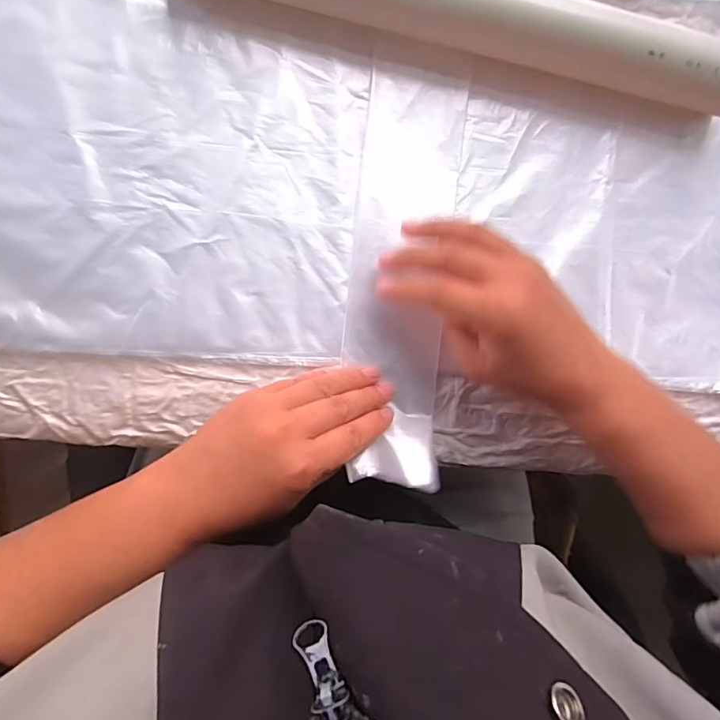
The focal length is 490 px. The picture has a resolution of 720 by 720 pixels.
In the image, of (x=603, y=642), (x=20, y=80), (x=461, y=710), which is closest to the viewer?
(x=461, y=710)

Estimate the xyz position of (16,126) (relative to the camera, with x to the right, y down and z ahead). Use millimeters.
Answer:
(-206, -140, 284)

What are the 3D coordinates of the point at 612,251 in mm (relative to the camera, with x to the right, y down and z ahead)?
(166, -73, 327)

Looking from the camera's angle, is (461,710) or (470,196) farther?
(470,196)

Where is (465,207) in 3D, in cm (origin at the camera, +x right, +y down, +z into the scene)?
(6.8, -10.0, 31.6)

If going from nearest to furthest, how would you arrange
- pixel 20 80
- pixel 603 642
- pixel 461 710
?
pixel 461 710 → pixel 603 642 → pixel 20 80

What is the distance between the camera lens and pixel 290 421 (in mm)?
258

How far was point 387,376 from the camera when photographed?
317mm

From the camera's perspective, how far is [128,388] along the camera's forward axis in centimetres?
30.3

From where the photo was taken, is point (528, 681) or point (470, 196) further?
point (470, 196)

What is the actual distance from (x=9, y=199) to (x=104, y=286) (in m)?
0.075

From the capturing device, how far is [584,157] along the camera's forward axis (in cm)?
32.2

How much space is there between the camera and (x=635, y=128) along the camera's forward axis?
323 millimetres

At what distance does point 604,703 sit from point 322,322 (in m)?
0.225

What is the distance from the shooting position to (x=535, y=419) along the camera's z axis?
1.088 ft

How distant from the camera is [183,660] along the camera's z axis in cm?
18.5

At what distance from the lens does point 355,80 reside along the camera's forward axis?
0.303 meters

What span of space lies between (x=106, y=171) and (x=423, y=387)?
237mm

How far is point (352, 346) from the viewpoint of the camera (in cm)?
31.3

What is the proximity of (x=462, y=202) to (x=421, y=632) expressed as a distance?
0.255 m

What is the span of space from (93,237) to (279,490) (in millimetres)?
190

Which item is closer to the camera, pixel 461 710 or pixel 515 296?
pixel 461 710

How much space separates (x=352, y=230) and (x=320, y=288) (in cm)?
4.2
